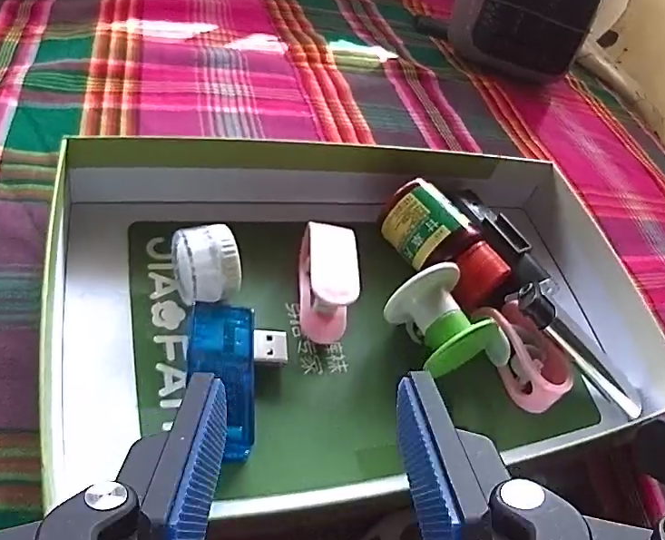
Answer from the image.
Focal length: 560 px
1. Distance, pixel (249, 135) to pixel (520, 494)?
A: 4.5 inches
B: 9.3 inches
C: 2.1 inches
D: 19.2 inches
B
2. what is distance of pixel (210, 87) to the camera
A: 3.3 inches
B: 6.2 inches
C: 11.6 inches
C
3. In this photo, does pixel (520, 494) lie less than 4 inches from the point the shot was taken from?
A: Yes
B: No
A
4. Tell me the distance from the camera to pixel (79, 56).
A: 1.9 inches
B: 6.1 inches
C: 3.4 inches
D: 11.0 inches
D
5. How far into the scene is pixel (347, 390), counting from the camera?
A: 26.9 inches
B: 17.7 inches
C: 11.7 inches
D: 7.7 inches
D
6. Let me know the depth of pixel (639, 285).
A: 19.4 inches
B: 11.5 inches
B
